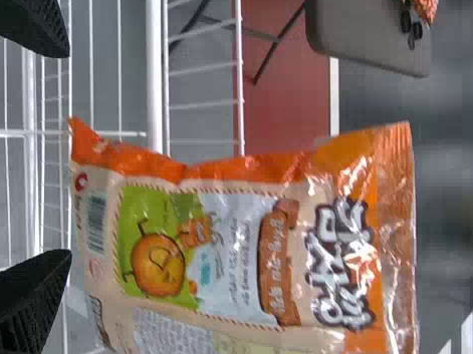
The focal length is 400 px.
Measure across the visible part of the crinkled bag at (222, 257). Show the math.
Physical size ≈ 18.1 cm
Opposite edges: (85, 256), (414, 260)
Size in pixels = √((414 - 85)² + (260 - 256)²) = 329 px
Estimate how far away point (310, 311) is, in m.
0.185
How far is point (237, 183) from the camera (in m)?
0.202
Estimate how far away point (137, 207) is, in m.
0.218
